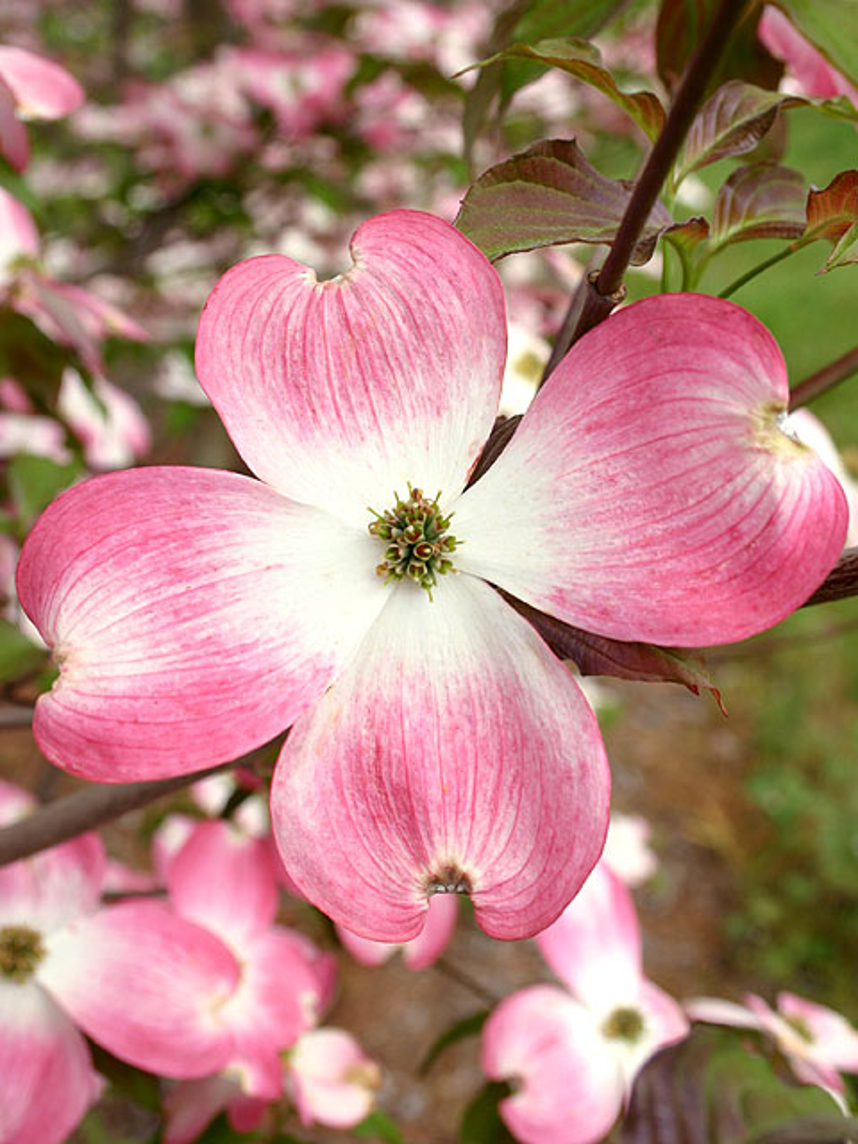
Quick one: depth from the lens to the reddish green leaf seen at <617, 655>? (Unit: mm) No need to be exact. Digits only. 175
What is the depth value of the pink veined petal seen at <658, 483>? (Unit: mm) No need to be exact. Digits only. 172
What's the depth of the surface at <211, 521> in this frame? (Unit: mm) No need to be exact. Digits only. 178
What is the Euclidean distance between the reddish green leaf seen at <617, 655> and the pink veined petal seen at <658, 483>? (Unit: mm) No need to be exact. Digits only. 19
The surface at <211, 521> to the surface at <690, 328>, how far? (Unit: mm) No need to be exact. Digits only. 56
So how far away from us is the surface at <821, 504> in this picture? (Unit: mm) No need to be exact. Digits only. 167
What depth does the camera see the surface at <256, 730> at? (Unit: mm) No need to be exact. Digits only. 174
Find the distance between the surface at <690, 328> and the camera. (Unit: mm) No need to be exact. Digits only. 169
